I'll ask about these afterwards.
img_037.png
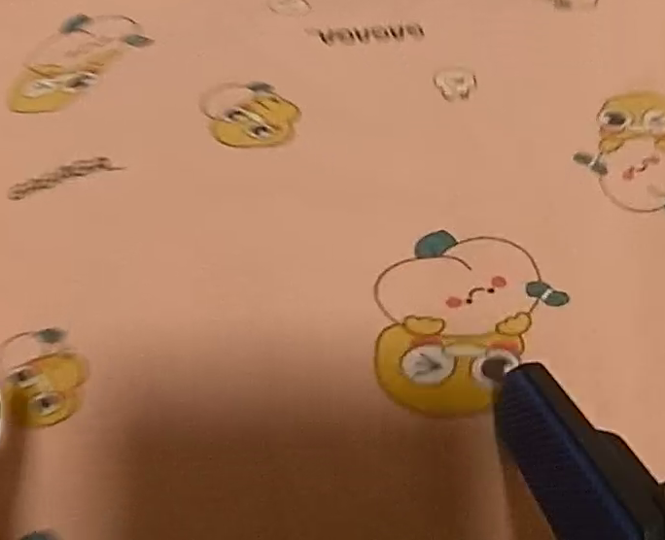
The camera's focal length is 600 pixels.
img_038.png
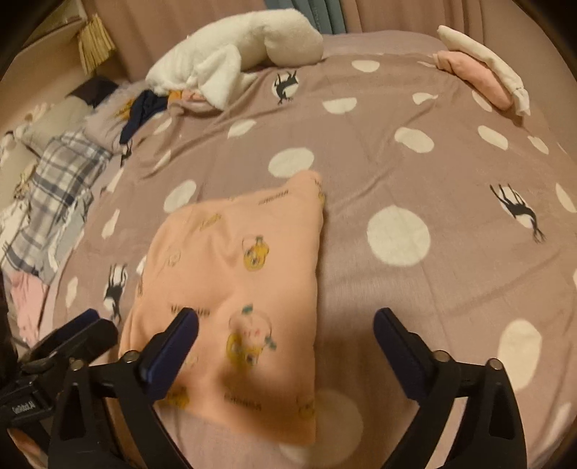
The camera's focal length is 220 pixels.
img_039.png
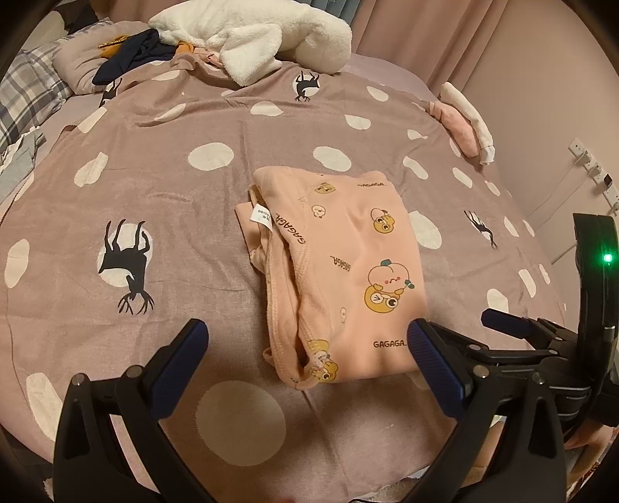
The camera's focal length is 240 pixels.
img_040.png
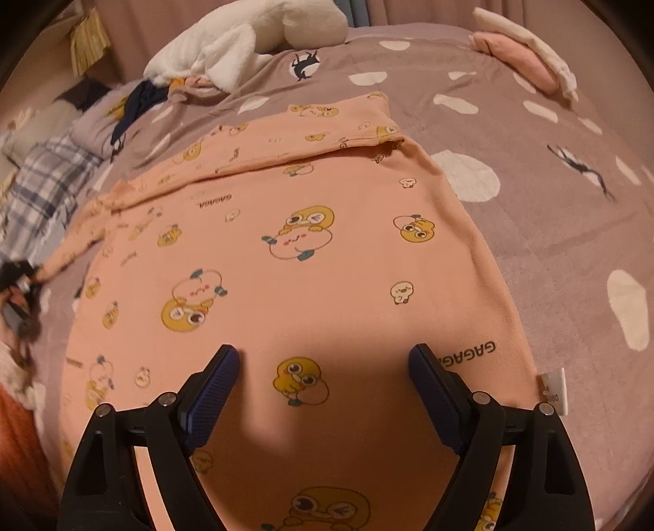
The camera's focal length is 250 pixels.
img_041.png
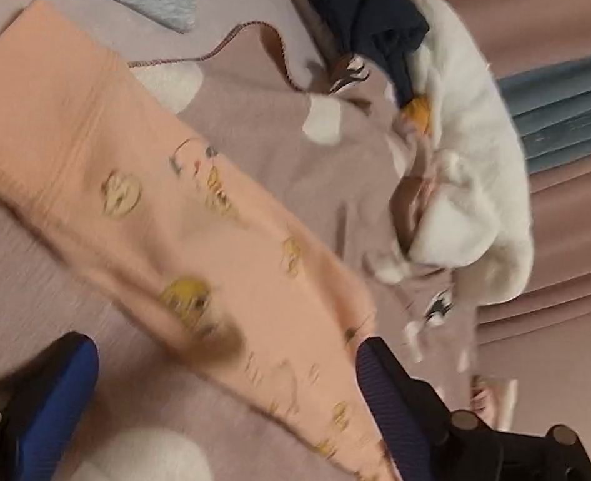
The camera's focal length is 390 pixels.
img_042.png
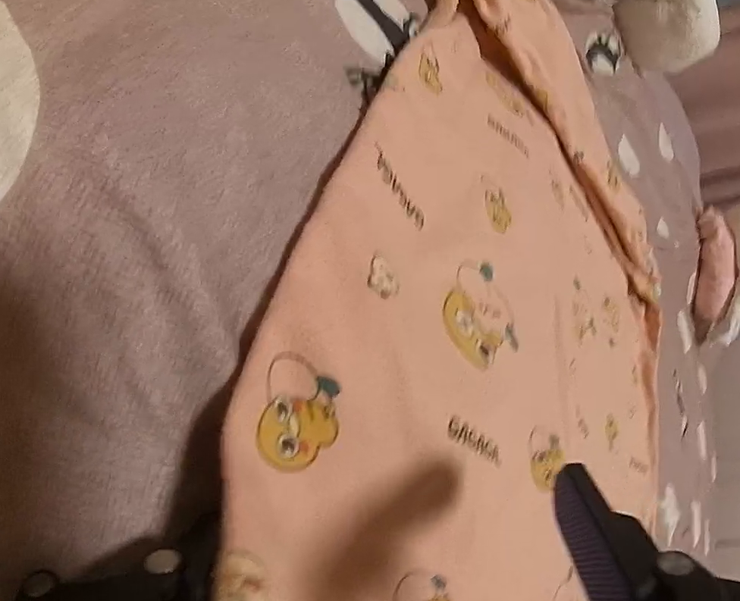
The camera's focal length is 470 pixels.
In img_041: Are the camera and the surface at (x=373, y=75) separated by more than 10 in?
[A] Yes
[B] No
[A] Yes

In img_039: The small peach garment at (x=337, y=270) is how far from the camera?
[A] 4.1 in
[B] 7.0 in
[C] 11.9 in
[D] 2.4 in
[B] 7.0 in

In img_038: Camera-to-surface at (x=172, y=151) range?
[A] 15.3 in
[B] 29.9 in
[A] 15.3 in

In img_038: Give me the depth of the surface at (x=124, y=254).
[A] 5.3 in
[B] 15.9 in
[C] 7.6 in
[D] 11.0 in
[D] 11.0 in

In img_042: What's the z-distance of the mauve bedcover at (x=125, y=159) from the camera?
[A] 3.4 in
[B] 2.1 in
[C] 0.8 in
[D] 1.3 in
[A] 3.4 in

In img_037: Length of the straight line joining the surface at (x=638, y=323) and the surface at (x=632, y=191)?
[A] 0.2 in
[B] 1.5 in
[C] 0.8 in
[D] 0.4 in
[B] 1.5 in

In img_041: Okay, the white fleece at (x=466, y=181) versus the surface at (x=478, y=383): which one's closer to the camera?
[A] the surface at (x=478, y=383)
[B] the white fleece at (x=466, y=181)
[B] the white fleece at (x=466, y=181)

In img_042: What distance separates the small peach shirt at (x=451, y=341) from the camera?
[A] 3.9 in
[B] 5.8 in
[B] 5.8 in

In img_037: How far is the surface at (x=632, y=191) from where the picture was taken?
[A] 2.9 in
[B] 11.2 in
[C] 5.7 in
[C] 5.7 in

